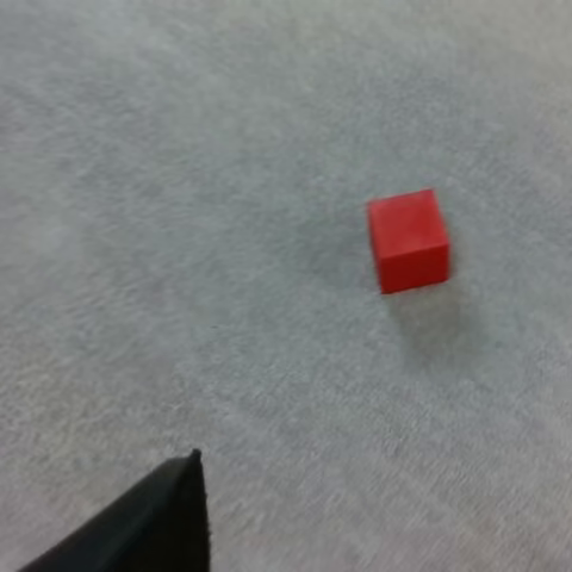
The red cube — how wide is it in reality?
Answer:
I'd estimate 41 mm.
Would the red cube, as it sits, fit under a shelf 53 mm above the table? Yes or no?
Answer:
yes
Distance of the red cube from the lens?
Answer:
I'd estimate 391 mm.
